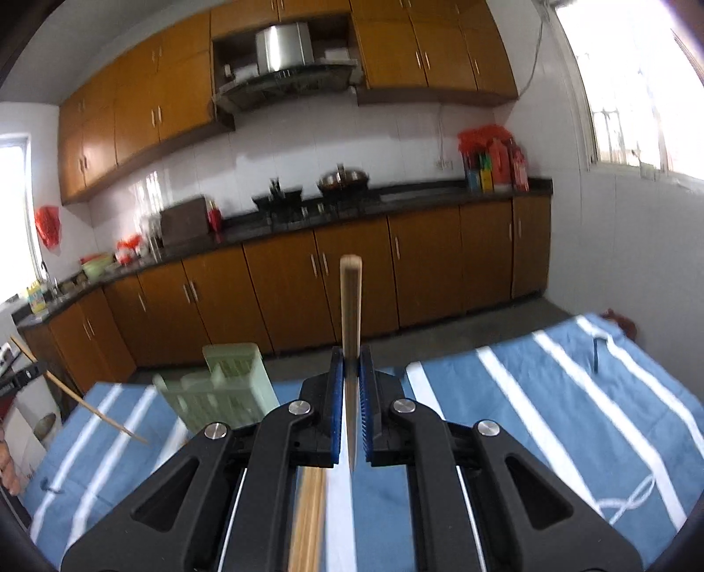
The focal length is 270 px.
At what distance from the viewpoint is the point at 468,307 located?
1590 mm

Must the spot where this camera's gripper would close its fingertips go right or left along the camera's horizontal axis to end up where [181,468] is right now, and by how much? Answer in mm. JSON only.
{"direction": "left", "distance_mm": 44}

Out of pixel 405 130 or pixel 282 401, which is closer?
pixel 282 401

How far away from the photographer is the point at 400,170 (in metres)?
1.789

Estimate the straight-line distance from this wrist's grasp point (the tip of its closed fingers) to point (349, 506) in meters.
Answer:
0.219

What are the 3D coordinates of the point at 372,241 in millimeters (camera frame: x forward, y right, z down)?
(1372, 105, -224)

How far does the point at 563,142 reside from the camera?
110.8cm

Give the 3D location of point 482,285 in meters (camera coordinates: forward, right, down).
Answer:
(1.544, 0.805, 0.000)

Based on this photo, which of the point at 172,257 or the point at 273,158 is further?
the point at 273,158

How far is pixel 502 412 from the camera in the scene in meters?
0.299

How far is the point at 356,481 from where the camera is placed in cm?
25.0

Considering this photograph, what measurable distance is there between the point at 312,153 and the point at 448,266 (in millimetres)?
1152

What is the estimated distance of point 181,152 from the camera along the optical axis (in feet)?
5.061

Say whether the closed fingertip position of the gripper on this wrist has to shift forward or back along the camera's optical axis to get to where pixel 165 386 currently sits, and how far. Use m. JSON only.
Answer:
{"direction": "forward", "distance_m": 0.104}

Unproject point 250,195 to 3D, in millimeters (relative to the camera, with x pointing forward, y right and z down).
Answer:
(1732, -711, -632)

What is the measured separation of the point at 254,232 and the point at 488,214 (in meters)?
1.308

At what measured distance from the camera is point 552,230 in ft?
4.775

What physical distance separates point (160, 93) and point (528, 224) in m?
2.494

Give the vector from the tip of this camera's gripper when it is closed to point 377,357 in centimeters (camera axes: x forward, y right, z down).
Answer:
(132.8, 13.6, 35.4)

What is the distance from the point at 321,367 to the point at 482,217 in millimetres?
1239

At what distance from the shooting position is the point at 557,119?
107.5 cm

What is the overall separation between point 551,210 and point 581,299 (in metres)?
0.619

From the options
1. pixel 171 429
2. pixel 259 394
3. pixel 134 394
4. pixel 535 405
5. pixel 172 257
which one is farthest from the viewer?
pixel 172 257

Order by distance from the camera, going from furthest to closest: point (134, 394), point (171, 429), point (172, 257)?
point (172, 257)
point (134, 394)
point (171, 429)

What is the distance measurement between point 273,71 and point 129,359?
6.826 ft

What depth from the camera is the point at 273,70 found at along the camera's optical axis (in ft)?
3.537

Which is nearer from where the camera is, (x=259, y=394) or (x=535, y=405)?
(x=259, y=394)
